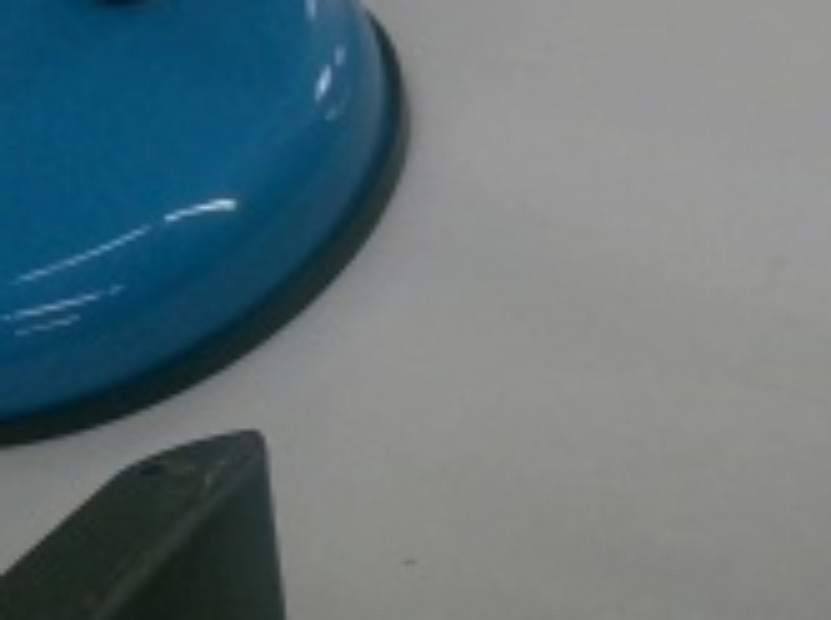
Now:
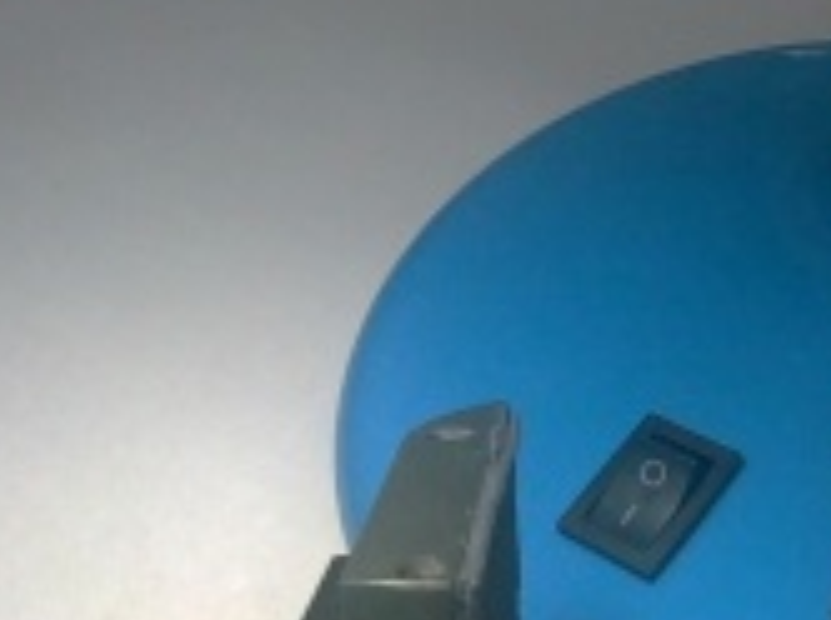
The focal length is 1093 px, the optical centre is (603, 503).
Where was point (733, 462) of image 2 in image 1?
out of view
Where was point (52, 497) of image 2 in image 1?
out of view
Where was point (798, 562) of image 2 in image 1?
out of view
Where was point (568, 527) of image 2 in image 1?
out of view
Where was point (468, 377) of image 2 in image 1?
out of view
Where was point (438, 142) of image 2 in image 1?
out of view
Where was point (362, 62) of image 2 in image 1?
out of view
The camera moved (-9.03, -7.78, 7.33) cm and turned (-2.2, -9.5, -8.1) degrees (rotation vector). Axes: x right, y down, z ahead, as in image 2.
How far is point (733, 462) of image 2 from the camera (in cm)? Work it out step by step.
In image 1: out of view, so can't triangulate
Estimated depth ≈ 13.9 cm
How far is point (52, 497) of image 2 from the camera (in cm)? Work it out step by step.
In image 1: out of view, so can't triangulate
Estimated depth ≈ 19.2 cm
